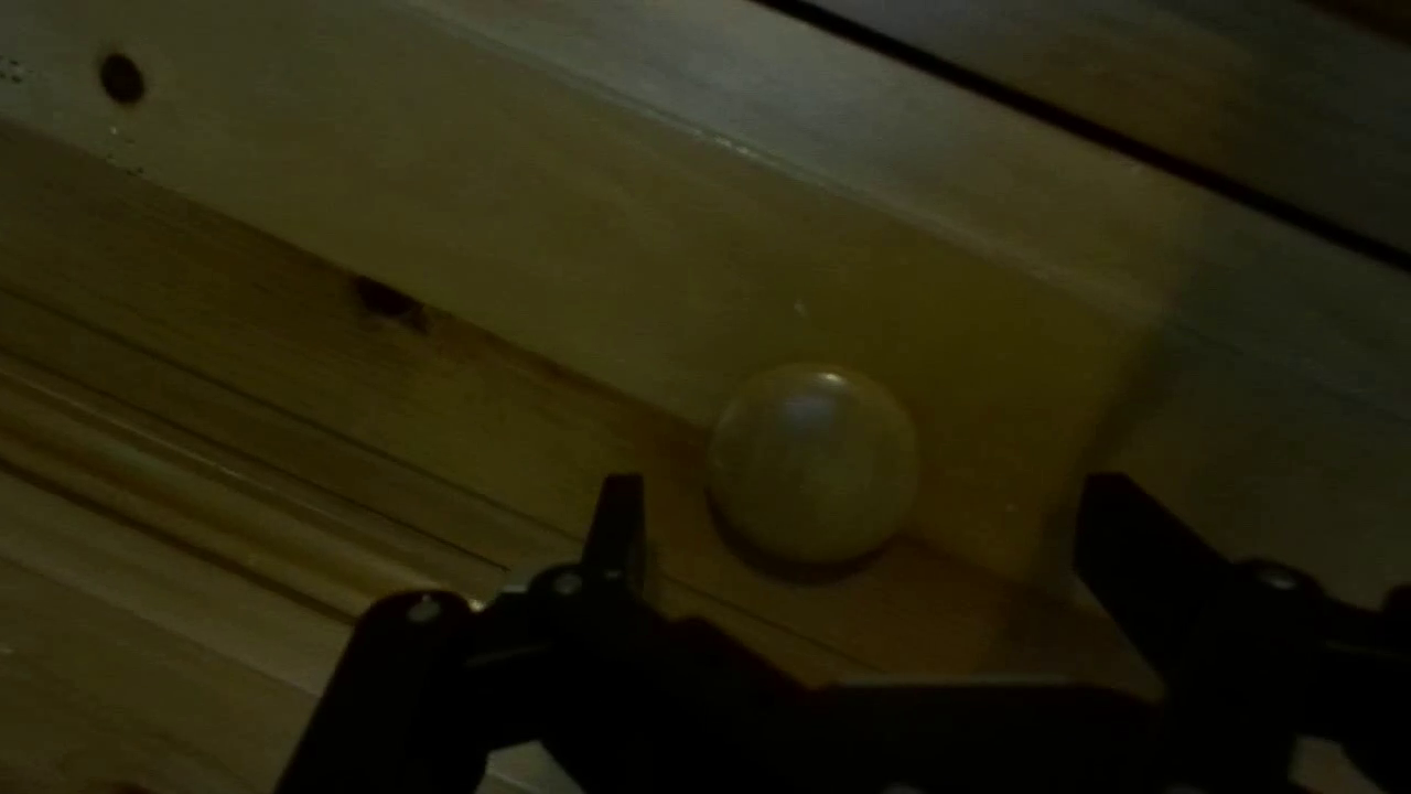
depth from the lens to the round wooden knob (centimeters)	17
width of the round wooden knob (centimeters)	4
